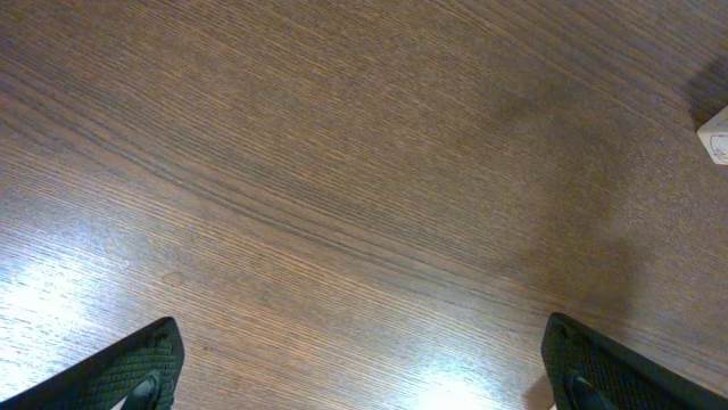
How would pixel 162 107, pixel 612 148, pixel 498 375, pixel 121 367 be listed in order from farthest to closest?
1. pixel 498 375
2. pixel 612 148
3. pixel 162 107
4. pixel 121 367

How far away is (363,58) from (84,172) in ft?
0.600

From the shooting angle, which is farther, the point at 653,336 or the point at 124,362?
the point at 653,336

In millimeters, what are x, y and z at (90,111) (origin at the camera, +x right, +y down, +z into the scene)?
(-162, -56, 216)

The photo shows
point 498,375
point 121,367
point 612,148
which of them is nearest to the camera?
point 121,367

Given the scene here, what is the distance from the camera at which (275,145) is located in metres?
0.228

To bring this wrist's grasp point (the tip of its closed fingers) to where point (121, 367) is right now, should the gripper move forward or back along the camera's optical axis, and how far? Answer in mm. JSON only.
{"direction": "back", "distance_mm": 24}

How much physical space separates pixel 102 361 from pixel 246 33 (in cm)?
19.7

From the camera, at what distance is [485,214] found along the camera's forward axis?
0.247m

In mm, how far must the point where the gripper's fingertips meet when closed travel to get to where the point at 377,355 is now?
180

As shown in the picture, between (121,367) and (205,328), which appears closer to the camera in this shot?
(121,367)

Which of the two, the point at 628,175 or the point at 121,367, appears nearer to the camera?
the point at 121,367

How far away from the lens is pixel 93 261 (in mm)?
232

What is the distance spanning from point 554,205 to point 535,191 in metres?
0.017

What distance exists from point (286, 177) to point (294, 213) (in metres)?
0.024

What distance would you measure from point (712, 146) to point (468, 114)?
16.9 centimetres

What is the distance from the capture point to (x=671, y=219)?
25.9 cm

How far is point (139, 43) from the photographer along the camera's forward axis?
212mm

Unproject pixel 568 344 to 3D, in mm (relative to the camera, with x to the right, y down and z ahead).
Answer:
(46, 32, 83)

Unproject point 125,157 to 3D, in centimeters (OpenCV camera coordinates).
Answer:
(-14.5, -2.9, 22.2)

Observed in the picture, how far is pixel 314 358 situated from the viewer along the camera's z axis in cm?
25.7

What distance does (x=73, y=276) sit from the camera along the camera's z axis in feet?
0.764

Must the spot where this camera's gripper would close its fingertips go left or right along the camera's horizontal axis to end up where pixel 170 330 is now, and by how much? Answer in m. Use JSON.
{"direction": "left", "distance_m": 0.046}

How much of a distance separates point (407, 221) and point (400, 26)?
120 millimetres

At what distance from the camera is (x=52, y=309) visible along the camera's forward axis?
0.774ft

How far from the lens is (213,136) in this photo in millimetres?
224

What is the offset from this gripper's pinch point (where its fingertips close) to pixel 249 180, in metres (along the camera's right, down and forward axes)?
(-0.071, -0.049, 0.136)
